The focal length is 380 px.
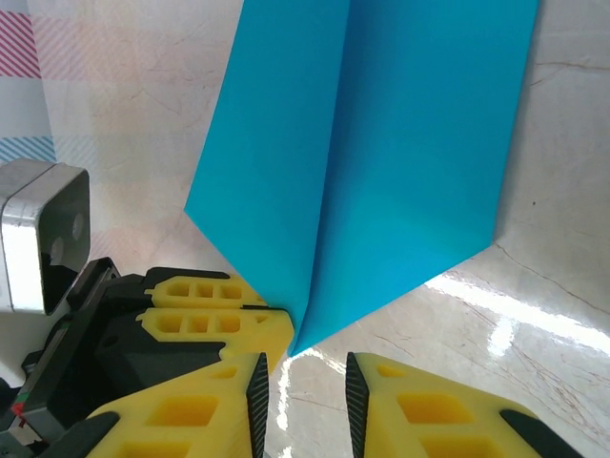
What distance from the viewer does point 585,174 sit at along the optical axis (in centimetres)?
9.5

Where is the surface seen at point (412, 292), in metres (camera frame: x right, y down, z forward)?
(0.042, 0.023, 0.142)

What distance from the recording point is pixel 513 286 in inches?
4.49

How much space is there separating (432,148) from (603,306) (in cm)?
6.4

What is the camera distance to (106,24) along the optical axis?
0.31m

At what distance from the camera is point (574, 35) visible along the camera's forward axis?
9.2cm

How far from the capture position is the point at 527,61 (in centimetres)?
10.0

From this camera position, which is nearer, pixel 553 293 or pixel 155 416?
pixel 155 416

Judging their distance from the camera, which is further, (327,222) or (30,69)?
(30,69)

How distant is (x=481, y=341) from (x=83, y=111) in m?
0.45

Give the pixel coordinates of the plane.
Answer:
(381, 162)

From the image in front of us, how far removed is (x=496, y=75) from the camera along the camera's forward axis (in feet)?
0.34

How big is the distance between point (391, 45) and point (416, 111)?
0.02 meters

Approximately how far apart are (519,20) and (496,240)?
0.201ft

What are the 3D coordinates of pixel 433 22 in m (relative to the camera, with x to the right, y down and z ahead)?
(0.040, -0.063, 0.113)

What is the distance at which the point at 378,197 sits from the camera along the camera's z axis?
0.14 meters

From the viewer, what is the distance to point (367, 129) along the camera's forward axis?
13.8cm

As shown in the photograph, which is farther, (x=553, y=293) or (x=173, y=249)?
(x=173, y=249)
